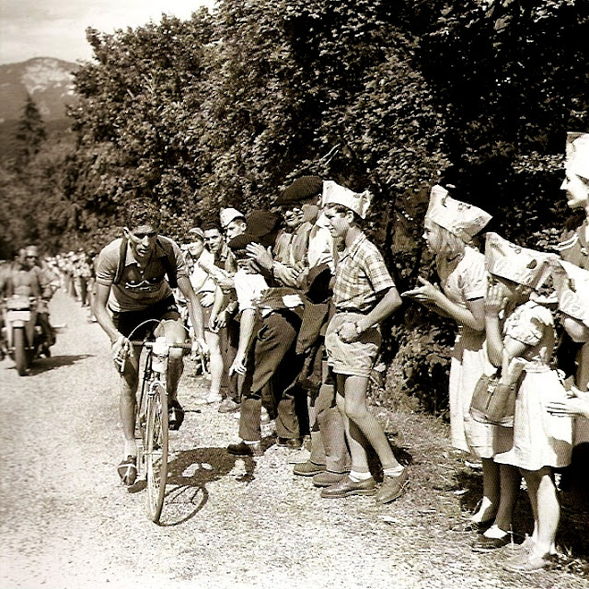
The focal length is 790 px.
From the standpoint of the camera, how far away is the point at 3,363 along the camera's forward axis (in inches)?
299

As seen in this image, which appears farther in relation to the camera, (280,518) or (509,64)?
(509,64)

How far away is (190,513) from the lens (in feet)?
16.1

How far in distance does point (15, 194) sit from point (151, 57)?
317cm

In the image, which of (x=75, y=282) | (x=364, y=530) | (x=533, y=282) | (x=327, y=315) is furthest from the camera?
(x=75, y=282)

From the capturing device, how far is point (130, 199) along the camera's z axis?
5.96 m

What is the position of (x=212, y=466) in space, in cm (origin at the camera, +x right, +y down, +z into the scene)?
(-62, 129, 597)

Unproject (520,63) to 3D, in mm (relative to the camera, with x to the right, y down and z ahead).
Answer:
(2206, -2251, 7750)

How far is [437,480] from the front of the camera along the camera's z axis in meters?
5.34

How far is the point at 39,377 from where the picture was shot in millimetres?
8164

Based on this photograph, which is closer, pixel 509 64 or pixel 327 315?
pixel 327 315

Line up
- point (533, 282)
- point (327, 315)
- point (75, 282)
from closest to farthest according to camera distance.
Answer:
1. point (533, 282)
2. point (327, 315)
3. point (75, 282)

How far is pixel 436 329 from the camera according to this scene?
303 inches

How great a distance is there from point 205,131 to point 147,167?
2.92m

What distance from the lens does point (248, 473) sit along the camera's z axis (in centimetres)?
574

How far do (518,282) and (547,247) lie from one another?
2.88 meters

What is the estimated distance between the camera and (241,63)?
10.2m

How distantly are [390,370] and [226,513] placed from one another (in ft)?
12.6

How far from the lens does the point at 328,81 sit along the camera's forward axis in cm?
918

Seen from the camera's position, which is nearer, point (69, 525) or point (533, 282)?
point (533, 282)

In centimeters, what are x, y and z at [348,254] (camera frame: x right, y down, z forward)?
(33, -25, 491)

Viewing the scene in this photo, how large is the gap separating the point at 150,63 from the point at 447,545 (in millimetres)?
4435

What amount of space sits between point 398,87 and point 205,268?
2.74 m
